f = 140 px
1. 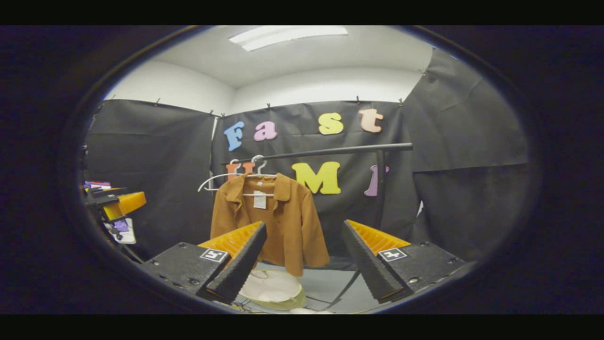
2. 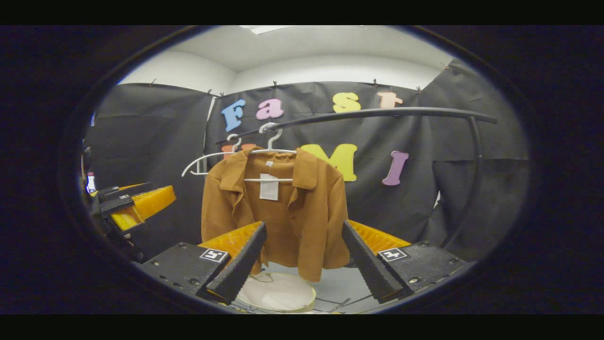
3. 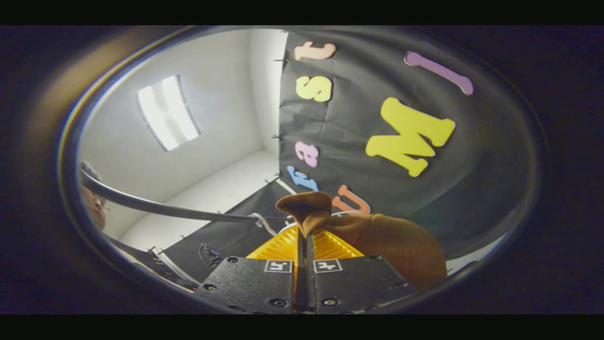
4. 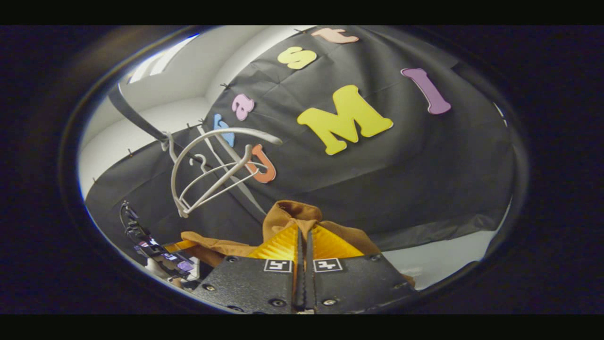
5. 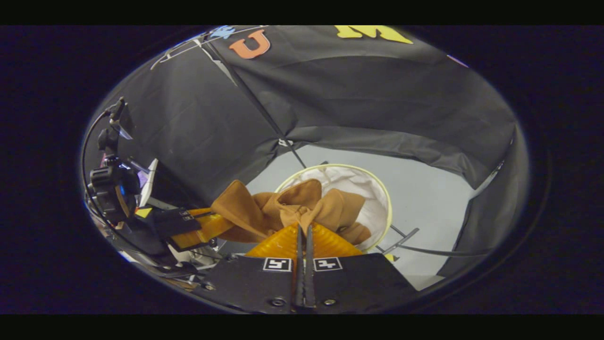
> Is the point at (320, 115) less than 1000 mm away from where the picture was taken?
Yep.
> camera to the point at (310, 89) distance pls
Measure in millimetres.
574 mm.
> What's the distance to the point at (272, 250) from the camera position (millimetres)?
96 mm.
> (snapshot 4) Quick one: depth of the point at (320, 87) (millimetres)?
494 mm.
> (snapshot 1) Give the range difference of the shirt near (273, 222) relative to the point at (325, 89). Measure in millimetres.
-503 mm.
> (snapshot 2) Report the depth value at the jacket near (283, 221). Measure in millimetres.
478 mm.
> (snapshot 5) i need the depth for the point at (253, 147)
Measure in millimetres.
1030 mm.
